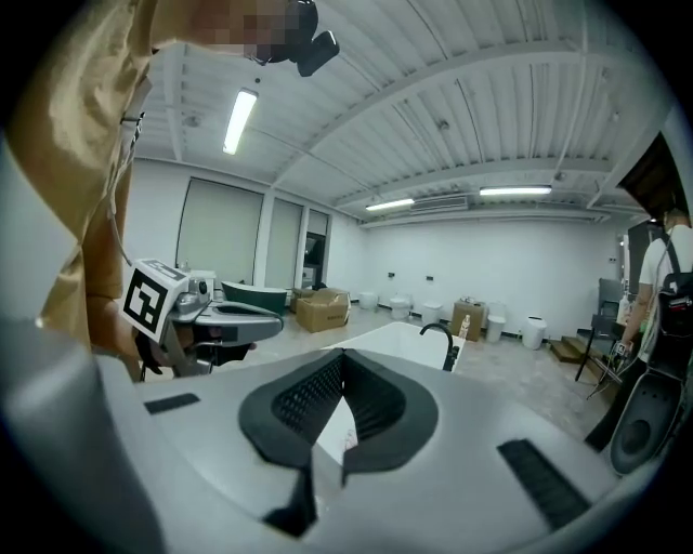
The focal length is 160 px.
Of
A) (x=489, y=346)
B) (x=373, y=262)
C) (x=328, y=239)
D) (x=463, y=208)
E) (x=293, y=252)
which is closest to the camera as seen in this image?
(x=489, y=346)

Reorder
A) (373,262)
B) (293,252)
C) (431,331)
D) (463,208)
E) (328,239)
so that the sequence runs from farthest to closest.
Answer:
(373,262), (328,239), (293,252), (463,208), (431,331)

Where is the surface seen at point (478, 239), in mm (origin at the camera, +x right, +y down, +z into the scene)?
(2988, -709, 3040)

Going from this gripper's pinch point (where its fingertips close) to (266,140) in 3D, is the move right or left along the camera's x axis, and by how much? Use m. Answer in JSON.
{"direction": "left", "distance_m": 1.152}

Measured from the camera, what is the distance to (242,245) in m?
3.17

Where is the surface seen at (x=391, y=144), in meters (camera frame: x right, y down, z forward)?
(0.659, -1.788, 1.920)

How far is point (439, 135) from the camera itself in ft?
5.08

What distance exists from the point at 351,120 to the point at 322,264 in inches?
142.76

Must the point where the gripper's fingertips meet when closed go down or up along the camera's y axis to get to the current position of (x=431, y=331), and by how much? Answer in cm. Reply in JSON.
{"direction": "down", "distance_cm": 55.4}

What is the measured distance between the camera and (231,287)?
2472mm

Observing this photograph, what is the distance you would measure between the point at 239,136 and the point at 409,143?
2.20 metres

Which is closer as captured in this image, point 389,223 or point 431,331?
point 431,331

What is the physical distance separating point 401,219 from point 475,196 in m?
1.87

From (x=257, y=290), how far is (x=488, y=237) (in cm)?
487.2

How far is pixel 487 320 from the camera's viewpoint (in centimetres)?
257.4

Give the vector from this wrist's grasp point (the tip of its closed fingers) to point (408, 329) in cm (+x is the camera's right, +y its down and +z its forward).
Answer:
(68.7, 56.5, 150.9)

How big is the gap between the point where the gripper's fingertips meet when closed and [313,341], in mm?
2520

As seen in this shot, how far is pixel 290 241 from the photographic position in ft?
12.84

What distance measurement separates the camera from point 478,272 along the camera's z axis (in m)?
3.03

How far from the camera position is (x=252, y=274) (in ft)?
11.03

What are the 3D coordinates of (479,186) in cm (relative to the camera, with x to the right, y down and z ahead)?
(253.3, -159.7, 236.3)

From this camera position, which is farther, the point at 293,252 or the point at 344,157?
the point at 293,252

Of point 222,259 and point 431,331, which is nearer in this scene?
point 431,331

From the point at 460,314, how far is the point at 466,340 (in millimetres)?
503

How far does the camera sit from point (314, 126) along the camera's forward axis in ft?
5.55

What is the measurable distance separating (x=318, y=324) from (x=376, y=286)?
2.80 metres

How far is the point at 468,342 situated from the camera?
2401mm
